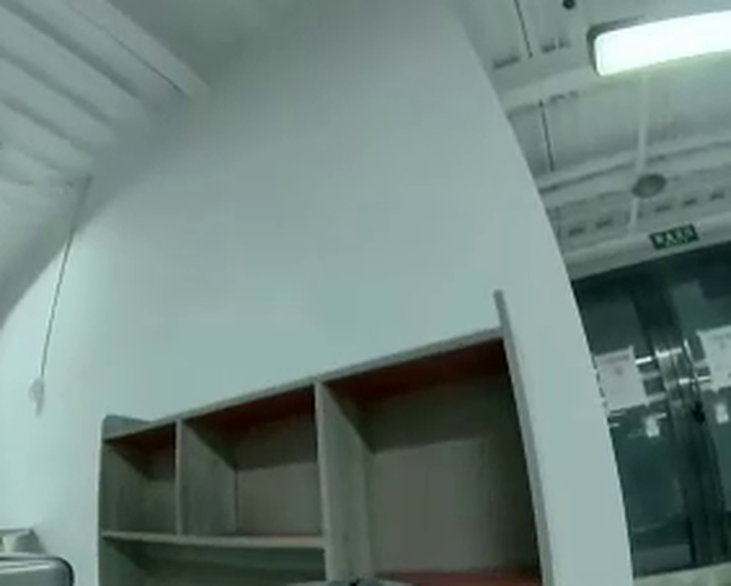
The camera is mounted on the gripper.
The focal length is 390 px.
Input: Depth estimate for point <554, 535>, please. No need to be exact. Reply in plain English.
Output: 401 mm, roughly.
Input: Where along the depth axis is point <406, 401>, counting from the camera? No need to be exact. Reply in plain English.
Output: About 571 mm from the camera.
Input: Checking: how far is point <616, 538> from my camera right now? No need to be exact. Reply in plain English.
Output: It's roughly 368 mm from the lens.
Input: Measure how far point <616, 538> and point <138, 349> are from each other. No need to be exact. Reply in plain English.
Output: roughly 1178 mm
Input: I want to know how far point <120, 342> is from the camera. No need to be exact. Reply in plain English.
Output: That's 1094 mm.
Input: Is point <189, 76> in front of point <138, 349>, as seen from the camera?
Output: No.
Input: What distance is point <716, 344> from the camera at? No need to be exact. Reply in plain English.
Output: It's 2321 mm away.
